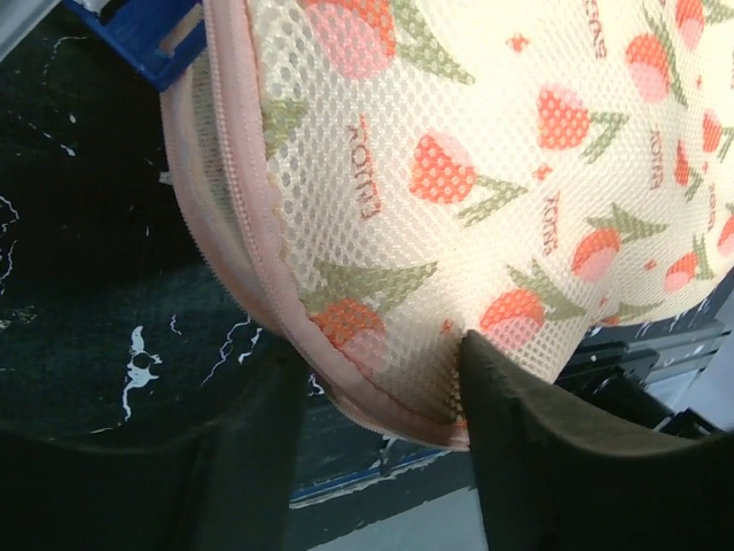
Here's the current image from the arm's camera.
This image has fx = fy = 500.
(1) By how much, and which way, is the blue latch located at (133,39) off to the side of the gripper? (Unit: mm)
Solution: 50 to the left
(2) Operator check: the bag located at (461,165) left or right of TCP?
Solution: right
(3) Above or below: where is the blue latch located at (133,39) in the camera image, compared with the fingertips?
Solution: above
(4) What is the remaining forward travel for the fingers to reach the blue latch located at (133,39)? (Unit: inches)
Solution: 0.8
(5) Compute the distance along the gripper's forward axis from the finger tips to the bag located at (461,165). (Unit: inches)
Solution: 0.9
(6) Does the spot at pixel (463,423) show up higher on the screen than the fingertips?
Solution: no
